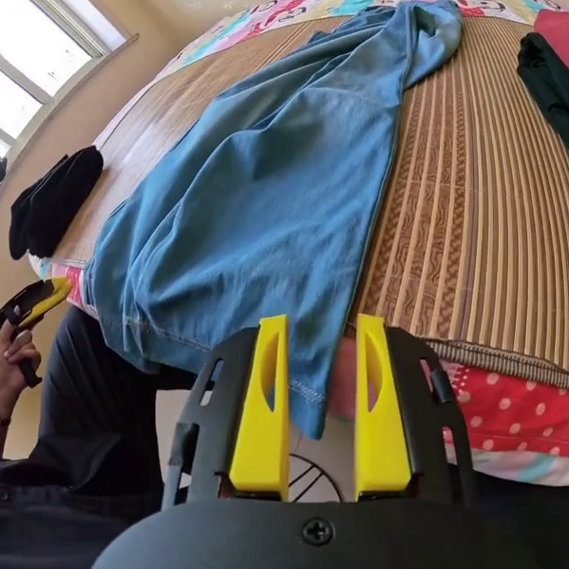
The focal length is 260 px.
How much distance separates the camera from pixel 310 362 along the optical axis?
6.06 inches

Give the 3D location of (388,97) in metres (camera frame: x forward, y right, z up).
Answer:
(0.229, 0.100, 0.198)

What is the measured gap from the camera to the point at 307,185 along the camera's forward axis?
218mm

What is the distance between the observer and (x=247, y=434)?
2.61 inches

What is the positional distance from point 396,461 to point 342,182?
0.199 metres

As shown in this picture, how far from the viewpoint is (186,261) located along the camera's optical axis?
220 millimetres

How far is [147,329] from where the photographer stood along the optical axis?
0.214 meters

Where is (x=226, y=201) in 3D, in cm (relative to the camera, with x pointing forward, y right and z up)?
(23.4, -5.2, 7.4)

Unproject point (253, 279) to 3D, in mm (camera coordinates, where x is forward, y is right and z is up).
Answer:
(187, -22, 4)

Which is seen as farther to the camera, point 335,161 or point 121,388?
point 121,388

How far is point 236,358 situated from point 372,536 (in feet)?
0.234

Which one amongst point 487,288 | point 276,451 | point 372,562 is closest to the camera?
point 372,562

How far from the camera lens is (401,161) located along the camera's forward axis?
199 millimetres

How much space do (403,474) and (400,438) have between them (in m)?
0.011

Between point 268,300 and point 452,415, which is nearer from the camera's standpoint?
point 452,415

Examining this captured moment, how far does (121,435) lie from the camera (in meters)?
0.308

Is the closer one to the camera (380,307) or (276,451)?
(276,451)

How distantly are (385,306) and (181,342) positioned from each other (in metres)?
0.155

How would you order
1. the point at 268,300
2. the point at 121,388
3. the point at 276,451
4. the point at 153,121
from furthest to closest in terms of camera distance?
1. the point at 153,121
2. the point at 121,388
3. the point at 268,300
4. the point at 276,451

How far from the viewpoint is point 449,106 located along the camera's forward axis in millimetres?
209

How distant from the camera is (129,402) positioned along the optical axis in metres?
0.356

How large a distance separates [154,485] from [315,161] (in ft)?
1.565

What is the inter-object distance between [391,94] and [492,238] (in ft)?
0.633
